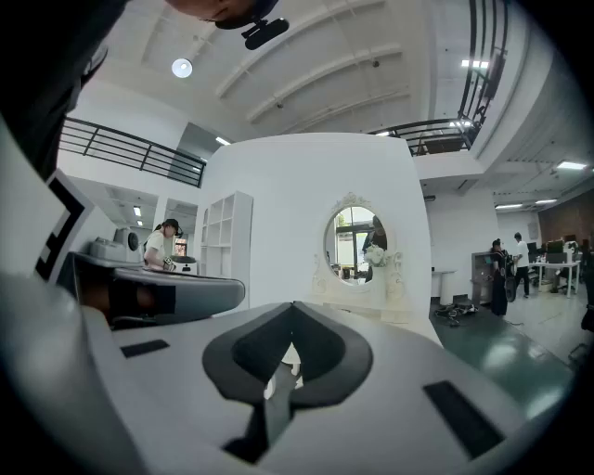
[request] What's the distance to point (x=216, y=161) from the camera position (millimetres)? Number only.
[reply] 2732
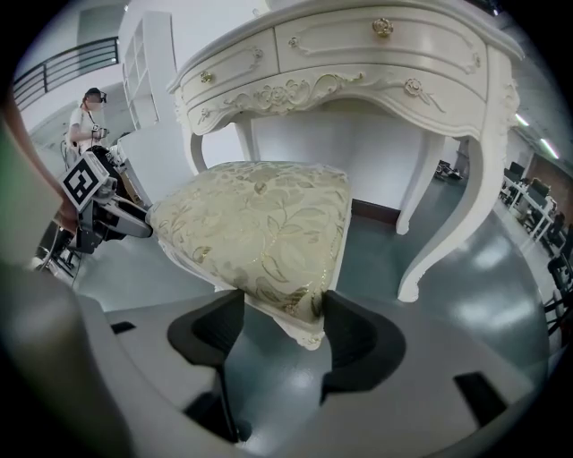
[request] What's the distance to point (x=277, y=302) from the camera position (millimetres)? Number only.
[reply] 81
